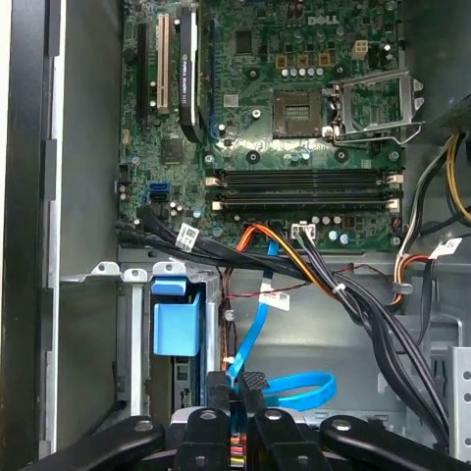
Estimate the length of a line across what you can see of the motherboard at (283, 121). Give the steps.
Physical size ~ 23.8 cm
Endpoints: (122, 116), (404, 126)
Size in the image = sqrt((404 - 122)**2 + (126 - 116)**2) = 282 px
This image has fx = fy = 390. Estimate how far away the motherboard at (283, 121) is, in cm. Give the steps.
Distance = focal length * physical size / size in the image = 390 * 23.8 / 282 = 32.9 cm
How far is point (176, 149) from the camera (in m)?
0.34
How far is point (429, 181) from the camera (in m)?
0.32
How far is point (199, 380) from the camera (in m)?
0.21
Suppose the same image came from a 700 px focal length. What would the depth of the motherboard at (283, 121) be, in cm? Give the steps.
Distance = focal length * physical size / size in the image = 700 * 23.8 / 282 = 59.1 cm
